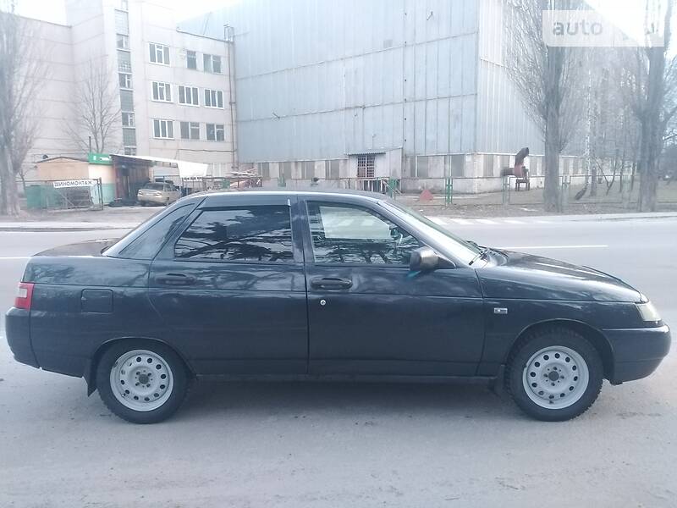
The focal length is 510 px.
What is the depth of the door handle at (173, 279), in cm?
294.6
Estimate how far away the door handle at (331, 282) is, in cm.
291.6
